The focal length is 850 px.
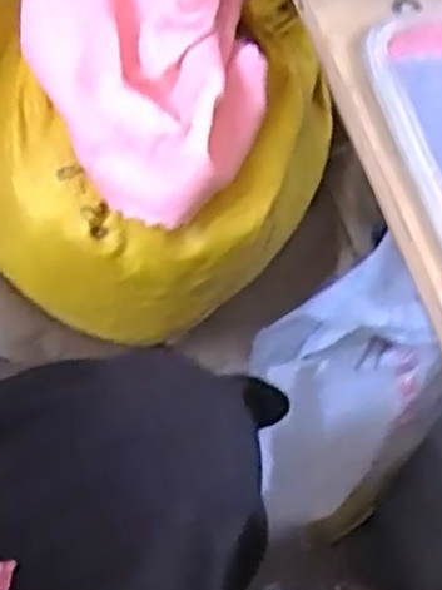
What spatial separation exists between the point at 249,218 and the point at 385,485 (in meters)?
0.335

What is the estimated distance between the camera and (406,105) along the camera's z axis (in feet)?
1.503

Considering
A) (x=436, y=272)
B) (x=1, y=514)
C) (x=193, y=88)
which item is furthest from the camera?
(x=193, y=88)

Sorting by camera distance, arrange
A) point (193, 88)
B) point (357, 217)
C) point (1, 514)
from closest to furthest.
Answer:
point (1, 514)
point (193, 88)
point (357, 217)

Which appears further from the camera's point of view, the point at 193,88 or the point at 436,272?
the point at 193,88

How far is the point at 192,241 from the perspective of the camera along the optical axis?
520mm

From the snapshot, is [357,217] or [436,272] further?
[357,217]

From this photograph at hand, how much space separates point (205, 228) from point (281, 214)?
0.062 m

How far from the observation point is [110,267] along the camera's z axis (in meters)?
0.531

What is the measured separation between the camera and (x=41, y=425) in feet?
1.245

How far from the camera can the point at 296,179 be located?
0.556 meters

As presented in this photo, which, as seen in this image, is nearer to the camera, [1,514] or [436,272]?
[1,514]

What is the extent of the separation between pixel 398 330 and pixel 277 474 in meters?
0.160

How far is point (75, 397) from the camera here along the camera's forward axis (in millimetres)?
385

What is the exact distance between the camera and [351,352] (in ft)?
2.278

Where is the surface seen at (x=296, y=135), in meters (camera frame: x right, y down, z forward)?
(0.050, -0.107, 0.560)

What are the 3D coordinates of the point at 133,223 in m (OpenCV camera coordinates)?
(-0.052, -0.043, 0.508)

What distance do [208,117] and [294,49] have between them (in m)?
0.131

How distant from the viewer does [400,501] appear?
0.764m

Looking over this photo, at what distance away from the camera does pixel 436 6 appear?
0.507m

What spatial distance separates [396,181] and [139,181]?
15.6 cm

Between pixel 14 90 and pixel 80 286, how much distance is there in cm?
13.3

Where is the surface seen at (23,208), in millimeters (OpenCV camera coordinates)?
(-122, -54, 522)
